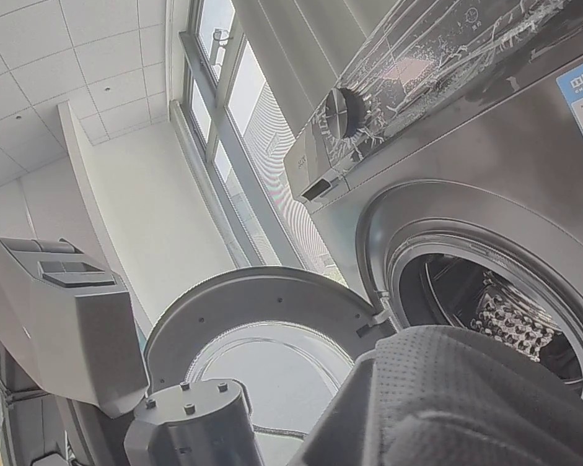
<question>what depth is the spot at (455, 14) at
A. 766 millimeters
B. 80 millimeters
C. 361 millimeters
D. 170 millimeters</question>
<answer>D</answer>
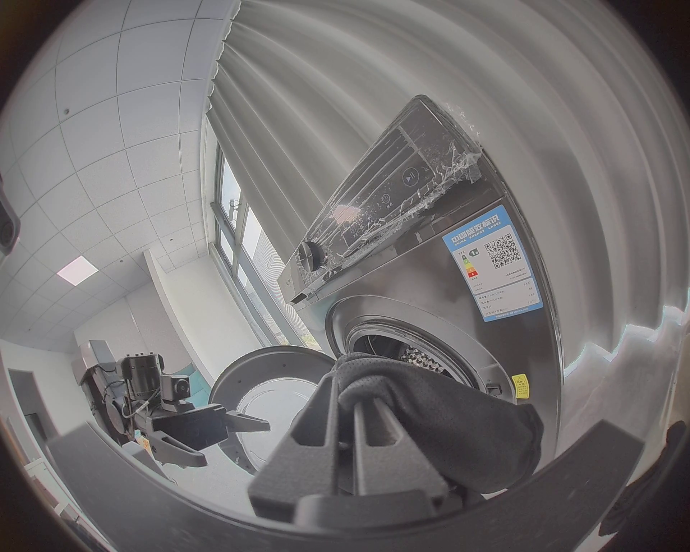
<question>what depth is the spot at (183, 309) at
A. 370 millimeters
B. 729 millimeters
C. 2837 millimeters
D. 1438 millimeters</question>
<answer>C</answer>
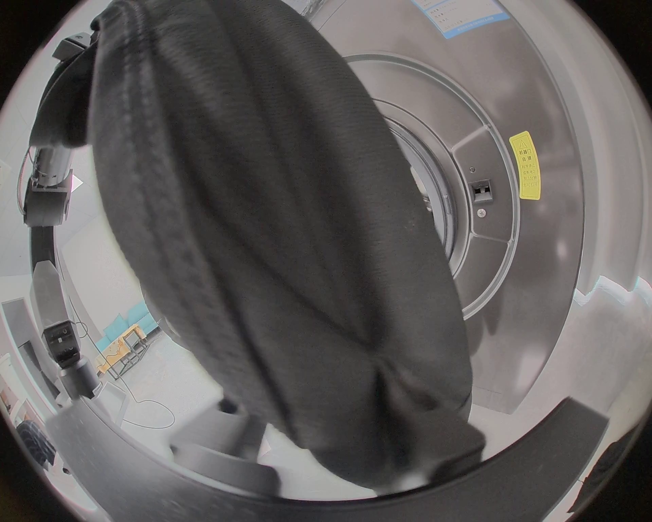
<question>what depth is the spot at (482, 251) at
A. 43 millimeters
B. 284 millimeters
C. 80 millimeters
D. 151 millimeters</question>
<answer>D</answer>
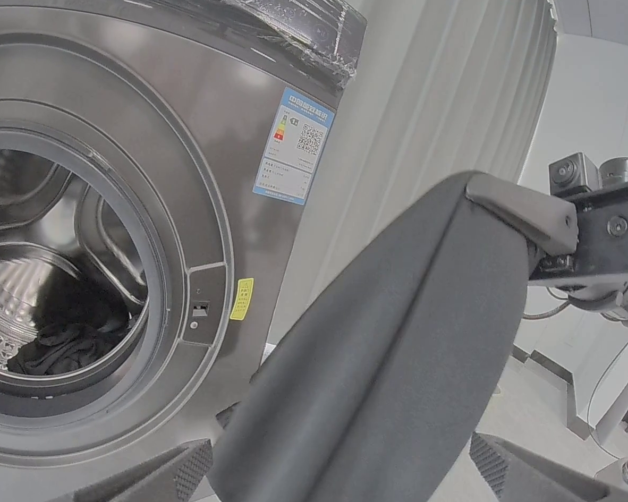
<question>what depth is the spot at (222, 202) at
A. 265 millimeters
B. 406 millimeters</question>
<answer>A</answer>
